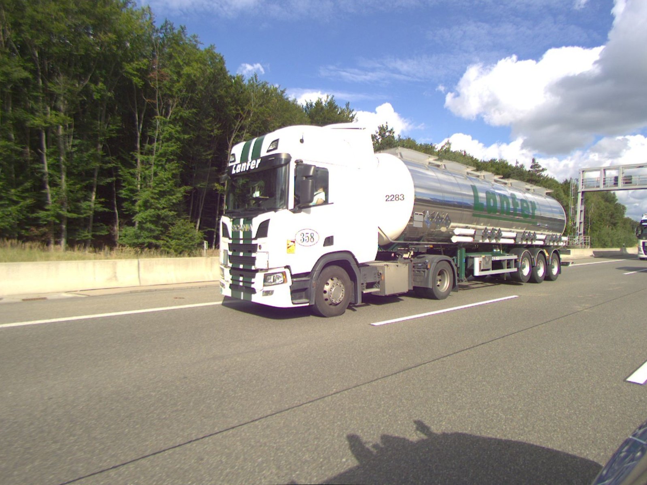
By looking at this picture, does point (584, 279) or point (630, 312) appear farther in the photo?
point (584, 279)

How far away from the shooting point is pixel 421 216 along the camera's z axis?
9.75 m

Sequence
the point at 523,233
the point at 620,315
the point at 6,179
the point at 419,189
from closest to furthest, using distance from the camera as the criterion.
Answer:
the point at 620,315, the point at 419,189, the point at 523,233, the point at 6,179

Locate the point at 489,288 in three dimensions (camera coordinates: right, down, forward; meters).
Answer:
(5.02, 1.35, 12.21)

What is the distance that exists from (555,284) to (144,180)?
32703 millimetres

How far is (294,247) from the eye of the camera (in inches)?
308

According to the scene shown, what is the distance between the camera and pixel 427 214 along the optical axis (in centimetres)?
988

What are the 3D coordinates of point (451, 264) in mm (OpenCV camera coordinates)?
(3316, 544, 10466)

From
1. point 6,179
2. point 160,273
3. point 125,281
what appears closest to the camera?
point 125,281

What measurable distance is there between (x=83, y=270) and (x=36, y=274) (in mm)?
1042

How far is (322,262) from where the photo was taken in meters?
8.16

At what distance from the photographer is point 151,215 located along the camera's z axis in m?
33.6

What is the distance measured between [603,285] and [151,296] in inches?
542

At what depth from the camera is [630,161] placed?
4609 centimetres

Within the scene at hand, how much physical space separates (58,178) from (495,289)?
30577mm

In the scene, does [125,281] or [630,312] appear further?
[125,281]

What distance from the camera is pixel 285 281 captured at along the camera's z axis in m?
7.49

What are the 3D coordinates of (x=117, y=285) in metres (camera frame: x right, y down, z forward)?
(-5.76, 1.15, 11.16)

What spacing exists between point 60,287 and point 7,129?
2375cm

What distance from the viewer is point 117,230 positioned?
4113 centimetres

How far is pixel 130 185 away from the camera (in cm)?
3484

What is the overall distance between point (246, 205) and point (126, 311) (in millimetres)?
3227

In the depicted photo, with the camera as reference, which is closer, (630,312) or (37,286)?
(630,312)
